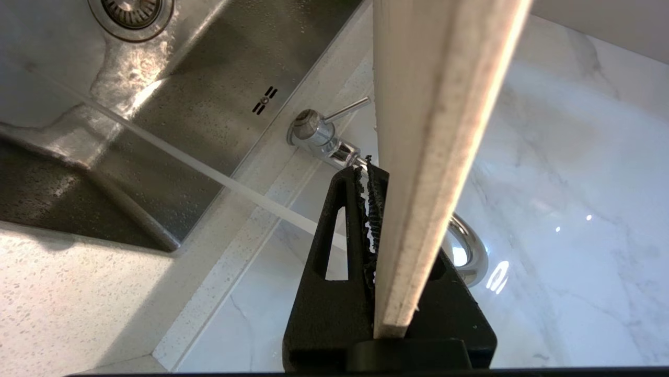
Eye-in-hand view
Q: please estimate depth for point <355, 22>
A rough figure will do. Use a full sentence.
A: The distance between the lens and point <355, 22> is 0.53 meters.
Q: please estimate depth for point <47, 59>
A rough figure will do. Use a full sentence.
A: The distance between the lens and point <47, 59> is 0.40 meters.
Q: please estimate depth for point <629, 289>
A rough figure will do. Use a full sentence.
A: The distance between the lens and point <629, 289> is 0.45 meters.
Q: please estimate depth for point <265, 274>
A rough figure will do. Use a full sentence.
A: The distance between the lens and point <265, 274> is 0.53 meters.
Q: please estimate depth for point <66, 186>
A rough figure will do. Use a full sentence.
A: The distance between the lens and point <66, 186> is 0.46 meters.
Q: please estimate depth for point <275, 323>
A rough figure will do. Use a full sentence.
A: The distance between the lens and point <275, 323> is 0.51 meters.
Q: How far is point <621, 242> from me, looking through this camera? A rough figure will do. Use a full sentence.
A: The camera's distance to point <621, 242> comes out to 0.47 meters.
